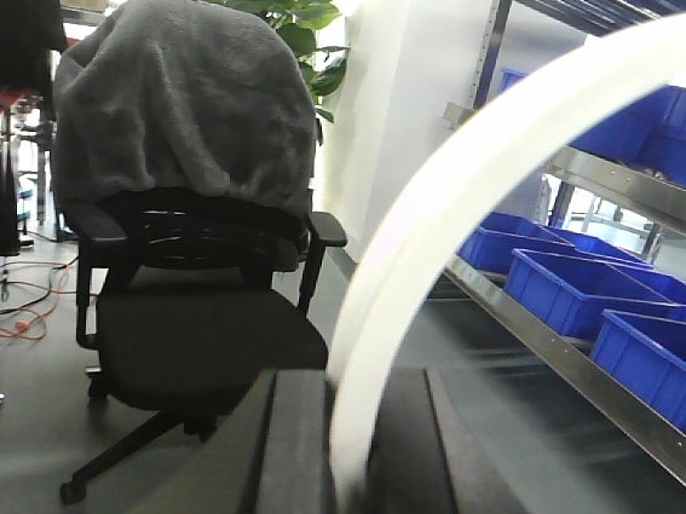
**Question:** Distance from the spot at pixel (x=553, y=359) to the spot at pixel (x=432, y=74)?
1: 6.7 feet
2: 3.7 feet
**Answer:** 2

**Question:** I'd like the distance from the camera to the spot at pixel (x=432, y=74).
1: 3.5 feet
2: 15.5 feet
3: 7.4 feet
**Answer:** 3

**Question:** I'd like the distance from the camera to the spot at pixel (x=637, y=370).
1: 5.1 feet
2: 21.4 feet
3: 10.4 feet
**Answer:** 1

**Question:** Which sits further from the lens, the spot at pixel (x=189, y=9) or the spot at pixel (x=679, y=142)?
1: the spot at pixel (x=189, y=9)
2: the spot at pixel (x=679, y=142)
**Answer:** 2

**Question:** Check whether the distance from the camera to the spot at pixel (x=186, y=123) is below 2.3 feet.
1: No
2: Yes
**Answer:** 1

